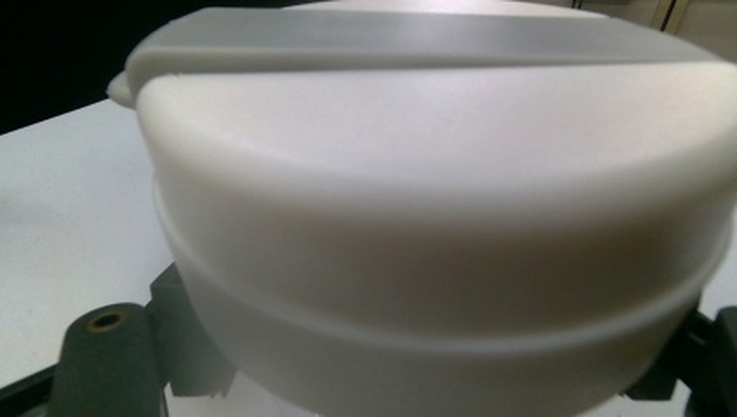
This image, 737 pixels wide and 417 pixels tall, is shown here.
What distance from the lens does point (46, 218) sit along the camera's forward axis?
0.256 m

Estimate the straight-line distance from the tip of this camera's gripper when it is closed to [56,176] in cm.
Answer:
31.9

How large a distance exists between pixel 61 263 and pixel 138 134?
170mm

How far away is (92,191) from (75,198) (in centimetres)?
1.2

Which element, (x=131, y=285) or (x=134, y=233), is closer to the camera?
(x=131, y=285)

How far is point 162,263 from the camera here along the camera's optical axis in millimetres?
219

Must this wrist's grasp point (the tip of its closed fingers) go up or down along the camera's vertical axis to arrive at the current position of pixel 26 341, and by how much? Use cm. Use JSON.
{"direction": "down", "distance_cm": 5.7}

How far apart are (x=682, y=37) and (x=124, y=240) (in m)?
1.414

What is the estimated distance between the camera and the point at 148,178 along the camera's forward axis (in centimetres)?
29.1

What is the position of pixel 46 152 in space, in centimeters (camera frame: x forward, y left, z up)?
(33.1, 28.4, 5.0)

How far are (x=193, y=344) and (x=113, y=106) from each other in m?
0.438

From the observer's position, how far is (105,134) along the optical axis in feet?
1.164

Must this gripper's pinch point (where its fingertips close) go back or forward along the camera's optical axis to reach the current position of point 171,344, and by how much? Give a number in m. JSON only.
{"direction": "back", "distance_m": 0.037}

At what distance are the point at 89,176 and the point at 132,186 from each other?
0.047 meters

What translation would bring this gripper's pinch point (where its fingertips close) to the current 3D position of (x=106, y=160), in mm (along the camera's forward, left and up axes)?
(205, 229, 47)

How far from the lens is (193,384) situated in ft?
0.250

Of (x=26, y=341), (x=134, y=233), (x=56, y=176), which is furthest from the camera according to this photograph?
(x=56, y=176)

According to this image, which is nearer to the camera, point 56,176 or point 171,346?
point 171,346

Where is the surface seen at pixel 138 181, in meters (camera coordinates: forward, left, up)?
(0.289, 0.177, 0.020)

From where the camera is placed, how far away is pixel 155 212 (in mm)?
257

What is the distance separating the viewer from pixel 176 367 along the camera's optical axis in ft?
0.245

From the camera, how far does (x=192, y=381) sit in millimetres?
76

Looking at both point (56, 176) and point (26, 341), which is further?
point (56, 176)

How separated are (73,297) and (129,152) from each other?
167mm

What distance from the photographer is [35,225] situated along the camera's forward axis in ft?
0.821

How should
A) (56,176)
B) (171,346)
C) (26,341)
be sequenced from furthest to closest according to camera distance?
(56,176), (26,341), (171,346)

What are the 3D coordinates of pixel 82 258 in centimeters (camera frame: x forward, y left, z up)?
(22.4, 17.0, -3.0)
